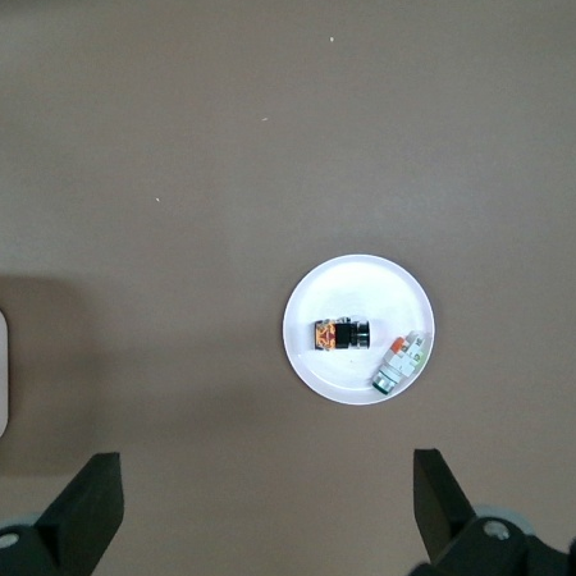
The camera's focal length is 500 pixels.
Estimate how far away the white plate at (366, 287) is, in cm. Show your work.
Physical size: about 18.6 cm
Edge pixels: (283, 329), (434, 329)
Apparent size = 434 - 283 = 151 px
Depth = focal length * physical size / apparent size = 500 * 18.6 / 151 = 61.6 cm
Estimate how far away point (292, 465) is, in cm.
62.9
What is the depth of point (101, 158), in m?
0.623
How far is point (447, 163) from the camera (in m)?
0.614
